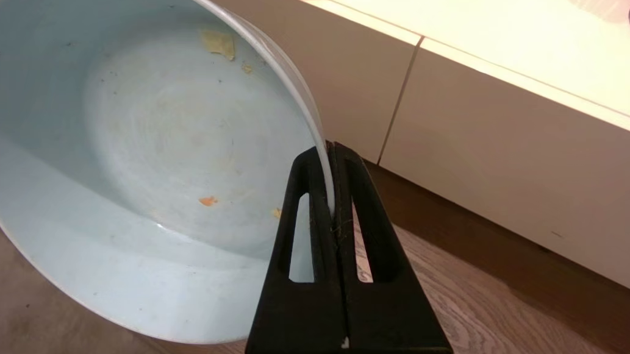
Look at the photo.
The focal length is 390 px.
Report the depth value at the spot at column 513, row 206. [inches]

Depth: 24.2 inches.

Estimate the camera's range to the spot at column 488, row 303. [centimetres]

Estimated at 72.7 centimetres.

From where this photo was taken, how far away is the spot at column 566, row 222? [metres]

Depth: 0.579 metres.

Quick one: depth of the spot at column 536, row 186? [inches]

Depth: 21.6 inches.

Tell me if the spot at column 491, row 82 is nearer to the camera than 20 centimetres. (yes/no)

No.

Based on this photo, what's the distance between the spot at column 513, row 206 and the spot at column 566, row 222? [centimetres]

Estimated: 7.0 centimetres.

